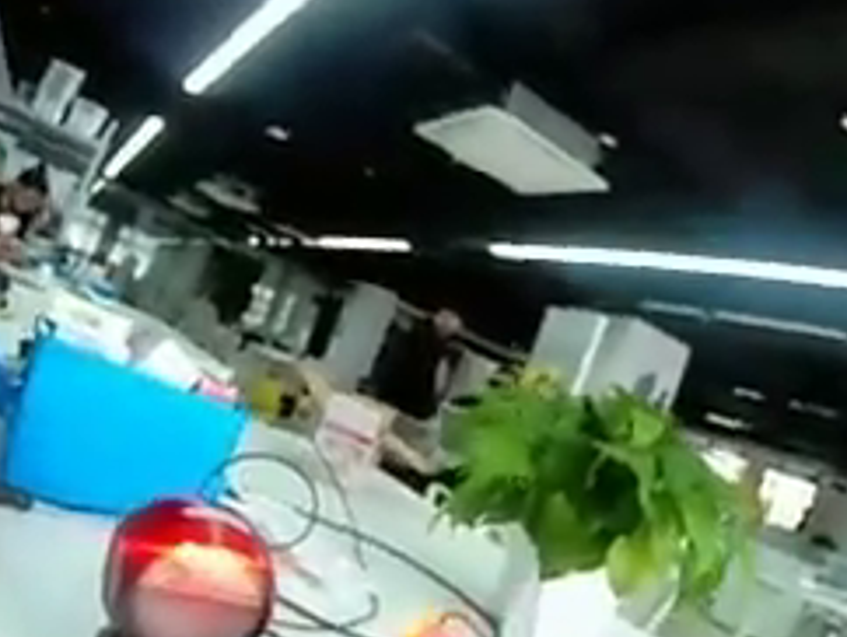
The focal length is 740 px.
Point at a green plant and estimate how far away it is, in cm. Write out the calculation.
Location: (600, 477)
Opposite edges: (579, 572), (621, 388)
Size in the image = sqrt((621 - 579)^2 + (572 - 388)^2) = 189 px
Real size: about 20.5 cm
Distance = focal length * real size / size in the image = 740 * 20.5 / 189 = 80.3 cm
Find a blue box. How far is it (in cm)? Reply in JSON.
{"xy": [110, 442], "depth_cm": 61.6}
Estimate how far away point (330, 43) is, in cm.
407.8
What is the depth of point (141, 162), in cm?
590.6
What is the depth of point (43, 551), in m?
0.493
